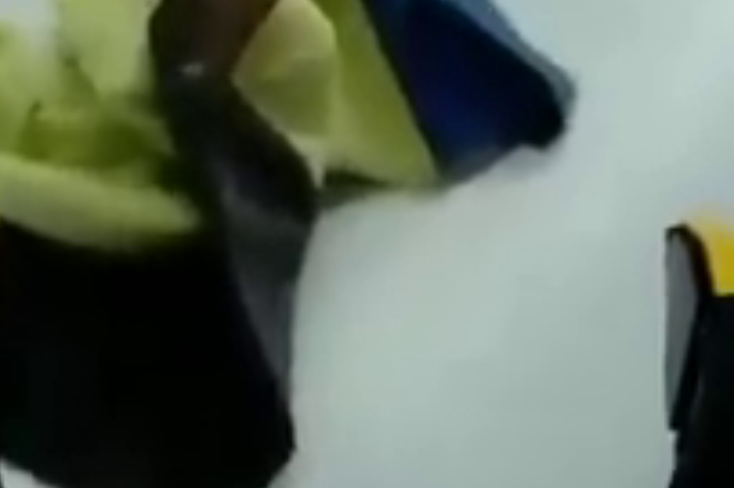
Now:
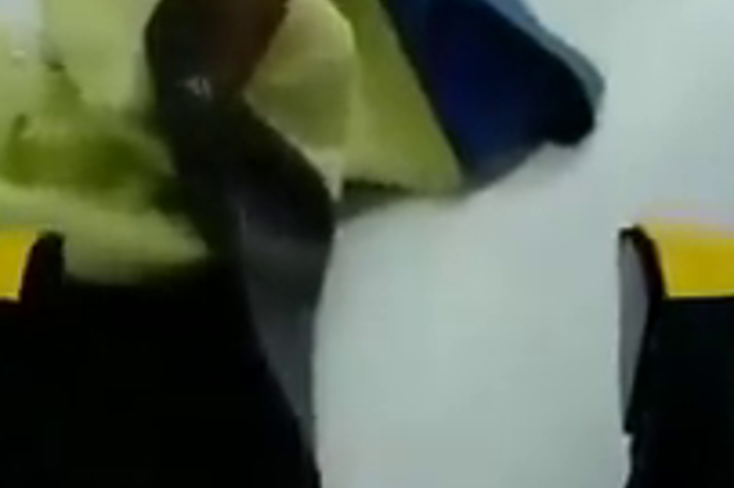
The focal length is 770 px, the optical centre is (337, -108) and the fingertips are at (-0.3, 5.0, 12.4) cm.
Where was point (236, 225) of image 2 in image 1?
[226, 200]
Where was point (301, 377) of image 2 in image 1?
[281, 342]
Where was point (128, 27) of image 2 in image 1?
[133, 24]
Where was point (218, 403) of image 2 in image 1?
[203, 362]
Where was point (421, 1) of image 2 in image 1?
[399, 9]
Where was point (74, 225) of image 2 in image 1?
[78, 201]
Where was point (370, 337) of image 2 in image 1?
[347, 313]
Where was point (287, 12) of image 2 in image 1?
[275, 14]
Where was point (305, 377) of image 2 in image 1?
[284, 343]
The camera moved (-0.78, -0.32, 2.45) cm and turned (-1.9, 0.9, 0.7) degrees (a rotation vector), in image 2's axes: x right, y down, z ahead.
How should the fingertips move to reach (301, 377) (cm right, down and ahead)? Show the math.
In image 1: (281, 342)
Lens distortion: too large to triangulate
Depth ≈ 15.3 cm
Right of the camera ≈ -0.8 cm
Down from the camera ≈ 11.3 cm
Offset = (right, down, depth) - fingertips = (-0.8, 11.3, 15.3) - (-0.3, 5.0, 12.4) = (-0.5, 6.3, 2.9) cm
Would the fingertips close on that exact spot? no
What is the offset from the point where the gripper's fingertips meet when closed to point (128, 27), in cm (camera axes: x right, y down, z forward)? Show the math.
In image 1: (133, 24)
Lens distortion: small
Without the rotation = (133, 24) rotated by (1.9, -0.9, -0.7) degrees = (123, 1)
Parallax in y = 1 - 27 = -26 px
Pixels from centre = 1 - (-108) = 109 px
Depth = (focal length * move down - pixels from centre * move ahead) / parallax = (770 * (-0.32) - 109 * 2.45) / (-26) = (-246.4 - 267.05) / (-26) = -513.45 / (-26) = 19.7 cm
Right of the camera ≈ -5.6 cm
Down from the camera ≈ 3.6 cm
Offset = (right, down, depth) - fingertips = (-5.6, 3.6, 19.7) - (-0.3, 5.0, 12.4) = (-5.3, -1.4, 7.3) cm
Would the fingertips close on that exact spot? no
